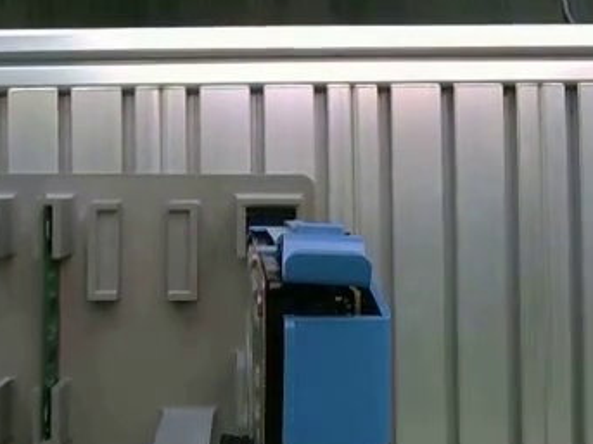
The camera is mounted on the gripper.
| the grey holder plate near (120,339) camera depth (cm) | 41.4 |
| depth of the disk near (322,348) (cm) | 12.0 |
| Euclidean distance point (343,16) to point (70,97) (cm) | 91.1 |
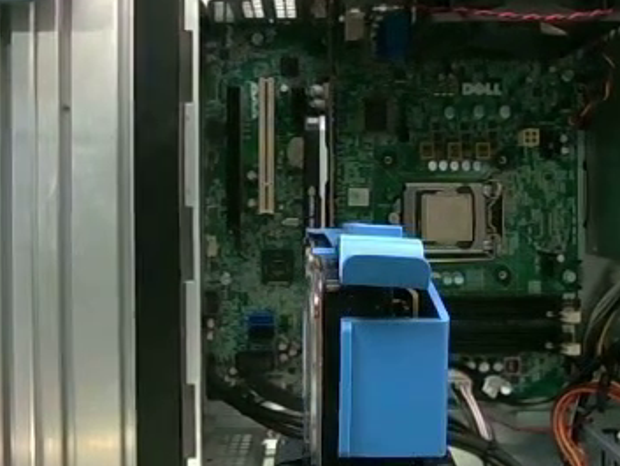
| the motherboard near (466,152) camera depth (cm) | 44.6 |
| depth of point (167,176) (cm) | 29.2 |
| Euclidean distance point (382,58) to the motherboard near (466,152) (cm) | 8.1 |
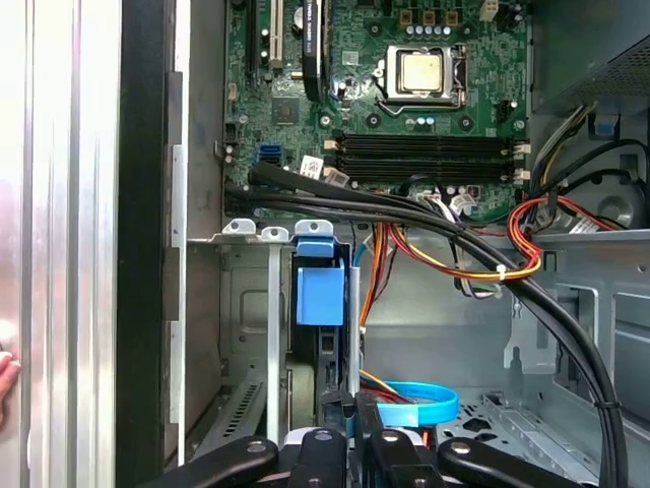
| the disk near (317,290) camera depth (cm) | 18.3 |
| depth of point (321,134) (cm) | 32.4 |
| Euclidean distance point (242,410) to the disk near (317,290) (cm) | 13.3 |
